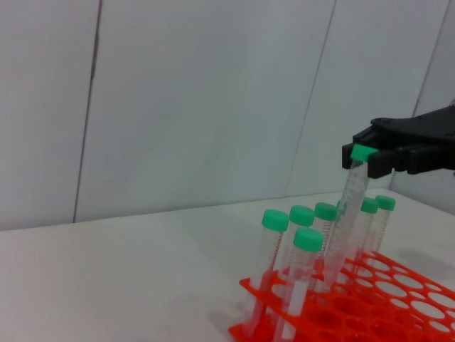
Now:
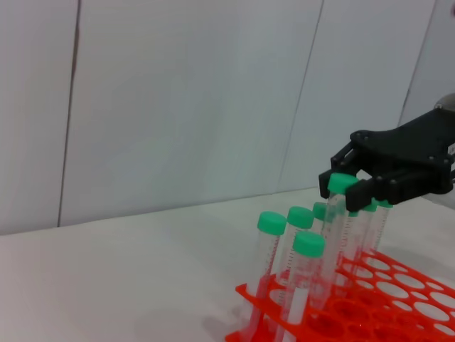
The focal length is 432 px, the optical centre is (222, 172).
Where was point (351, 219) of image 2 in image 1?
[354, 218]
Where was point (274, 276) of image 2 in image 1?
[277, 271]
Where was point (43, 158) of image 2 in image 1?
[61, 157]
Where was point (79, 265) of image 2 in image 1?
[93, 258]
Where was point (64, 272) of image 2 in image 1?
[79, 264]
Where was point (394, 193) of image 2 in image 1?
moved
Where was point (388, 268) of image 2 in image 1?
[388, 268]
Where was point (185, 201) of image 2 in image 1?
[194, 202]
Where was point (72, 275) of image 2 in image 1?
[86, 267]
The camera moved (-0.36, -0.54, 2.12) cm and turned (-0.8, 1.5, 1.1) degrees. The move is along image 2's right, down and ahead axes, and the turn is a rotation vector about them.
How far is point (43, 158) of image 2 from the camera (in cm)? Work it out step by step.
Same point in image 1: (61, 157)
Lens distortion: small
Without the rotation = (61, 157) rotated by (0.8, -1.5, -1.1) degrees = (48, 154)
Disparity in x = 48 − 43 = 5 px, too small to triangulate
Estimated depth ≈ 46.8 cm
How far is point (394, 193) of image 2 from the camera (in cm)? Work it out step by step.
Same point in image 1: it moved, so can't triangulate
Estimated depth ≈ 31.4 cm
